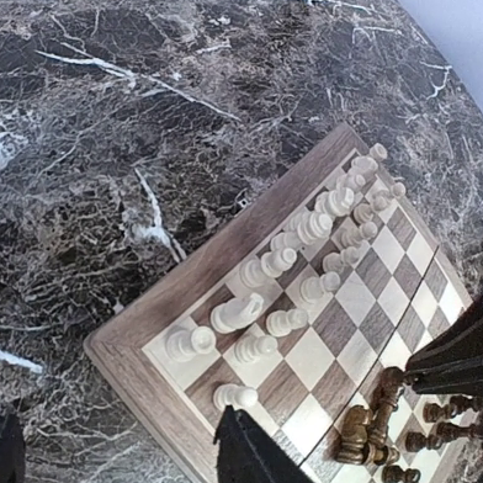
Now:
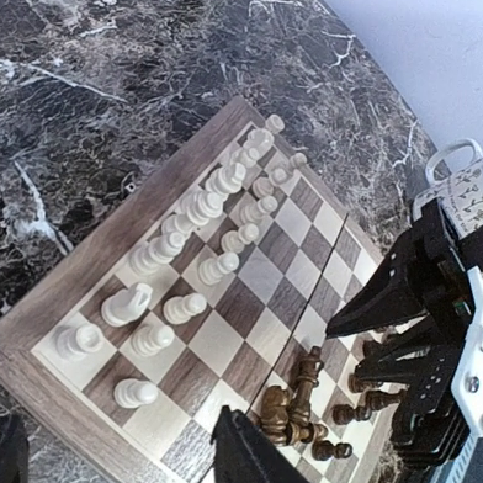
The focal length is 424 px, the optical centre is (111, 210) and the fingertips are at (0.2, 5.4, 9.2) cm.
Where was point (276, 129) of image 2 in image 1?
[380, 158]
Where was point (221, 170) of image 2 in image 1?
[330, 194]
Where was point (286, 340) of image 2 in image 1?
[372, 363]
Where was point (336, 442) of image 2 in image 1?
[406, 468]
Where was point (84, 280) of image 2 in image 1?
[197, 286]
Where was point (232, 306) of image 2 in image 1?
[327, 324]
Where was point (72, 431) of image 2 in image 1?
[169, 429]
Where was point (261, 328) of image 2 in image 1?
[351, 349]
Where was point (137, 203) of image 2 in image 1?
[249, 219]
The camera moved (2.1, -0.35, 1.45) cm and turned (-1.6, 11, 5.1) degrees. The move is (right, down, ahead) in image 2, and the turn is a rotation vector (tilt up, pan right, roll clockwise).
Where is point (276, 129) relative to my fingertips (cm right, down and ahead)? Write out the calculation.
Match in image 1: (380, 158)
Lens distortion: too large to triangulate
Depth by eye ≈ 29.8 cm
Right of the camera ≈ 12.4 cm
Down from the camera ≈ -6.0 cm
From the fingertips = (right, down, depth) - fingertips = (12.4, -6.0, 29.8) - (0.2, 5.4, 9.2) = (12.2, -11.4, 20.6) cm
Would the fingertips close on that exact spot? no
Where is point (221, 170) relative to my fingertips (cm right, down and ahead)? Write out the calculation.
Match in image 1: (330, 194)
Lens distortion: too large to triangulate
Depth by eye ≈ 23.5 cm
Right of the camera = (x - centre x) · depth / focal length = (221 - 111) · 23.5 / 424 = 6.1 cm
Down from the camera = (y - centre y) · depth / focal length = (170 - 210) · 23.5 / 424 = -2.2 cm
From the fingertips = (right, down, depth) - fingertips = (6.1, -2.2, 23.5) - (0.2, 5.4, 9.2) = (5.9, -7.6, 14.3) cm
Would the fingertips close on that exact spot? no
